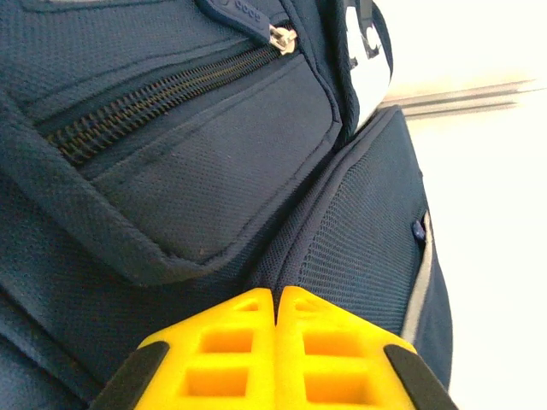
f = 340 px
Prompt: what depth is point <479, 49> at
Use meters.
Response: Around 0.503 m.

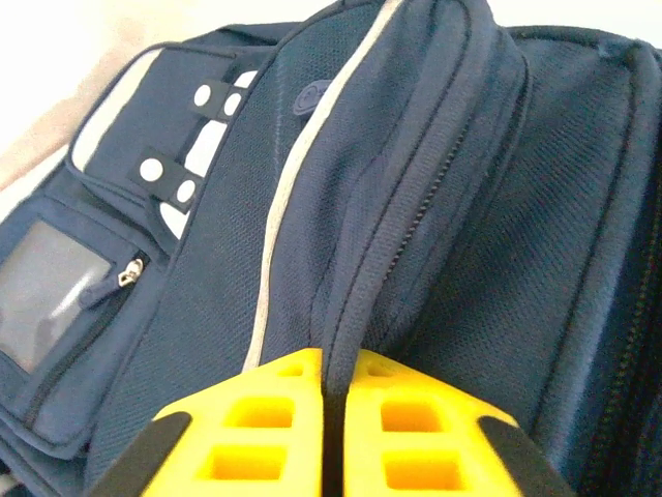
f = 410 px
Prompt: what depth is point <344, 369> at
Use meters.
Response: Around 0.071 m.

